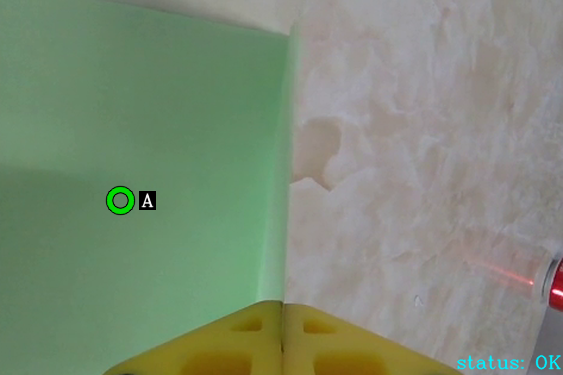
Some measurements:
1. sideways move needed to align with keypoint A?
left 0.04 meters
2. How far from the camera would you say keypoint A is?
0.12 meters
